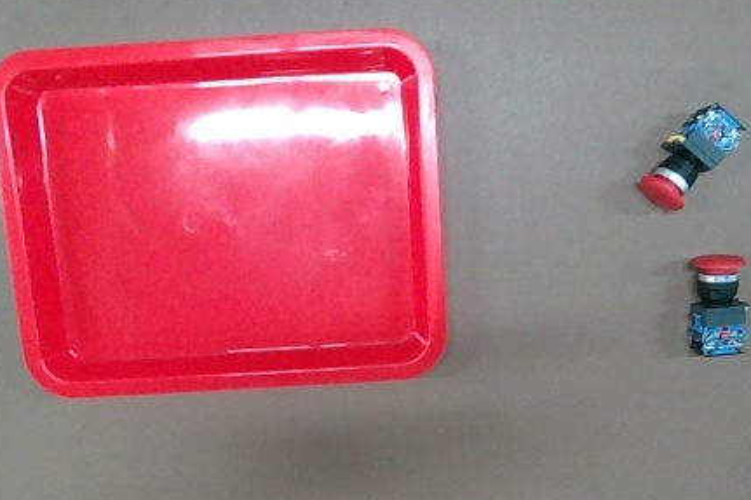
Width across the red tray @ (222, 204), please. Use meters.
I'd put it at 0.328 meters.

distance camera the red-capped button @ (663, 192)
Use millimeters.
Looks like 510 millimeters.

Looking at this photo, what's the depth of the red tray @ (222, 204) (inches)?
21.0 inches.

